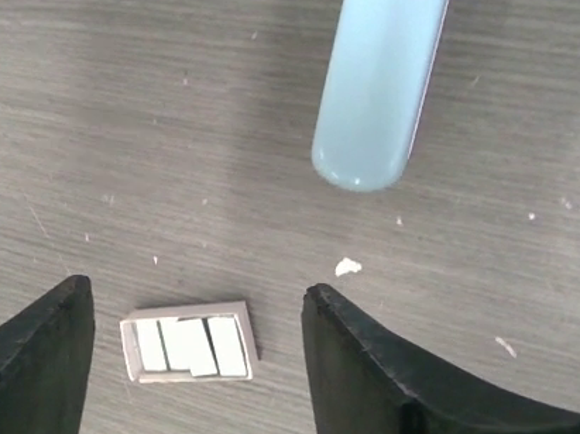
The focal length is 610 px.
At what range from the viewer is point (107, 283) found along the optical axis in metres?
0.27

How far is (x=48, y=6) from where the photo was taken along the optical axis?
244 mm

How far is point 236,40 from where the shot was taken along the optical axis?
0.758ft

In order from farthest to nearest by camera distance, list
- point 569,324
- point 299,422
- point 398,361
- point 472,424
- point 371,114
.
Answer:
point 299,422, point 569,324, point 371,114, point 398,361, point 472,424

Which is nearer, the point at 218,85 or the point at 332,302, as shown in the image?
the point at 332,302

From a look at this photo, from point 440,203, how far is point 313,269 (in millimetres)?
55

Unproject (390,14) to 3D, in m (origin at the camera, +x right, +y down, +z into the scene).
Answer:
(0.027, -0.056, 0.175)

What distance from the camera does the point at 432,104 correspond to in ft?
0.73

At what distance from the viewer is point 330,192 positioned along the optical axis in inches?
9.40

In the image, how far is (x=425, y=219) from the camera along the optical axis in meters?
0.23

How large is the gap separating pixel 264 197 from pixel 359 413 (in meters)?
0.15

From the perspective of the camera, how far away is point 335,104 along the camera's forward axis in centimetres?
18.1

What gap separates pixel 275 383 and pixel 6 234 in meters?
0.14

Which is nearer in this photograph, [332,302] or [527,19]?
[332,302]

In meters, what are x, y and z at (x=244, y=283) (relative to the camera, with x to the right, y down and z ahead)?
(-0.020, 0.028, 0.257)

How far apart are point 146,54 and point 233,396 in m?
0.15

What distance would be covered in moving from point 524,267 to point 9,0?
23.1cm

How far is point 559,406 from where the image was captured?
240 mm

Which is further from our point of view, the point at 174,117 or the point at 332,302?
the point at 174,117

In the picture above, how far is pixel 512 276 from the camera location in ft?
0.76

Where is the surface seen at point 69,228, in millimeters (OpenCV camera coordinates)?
(-101, 6, 269)

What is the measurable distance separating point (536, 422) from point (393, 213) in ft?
0.55

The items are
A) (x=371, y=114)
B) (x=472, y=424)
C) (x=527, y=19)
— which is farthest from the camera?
(x=527, y=19)
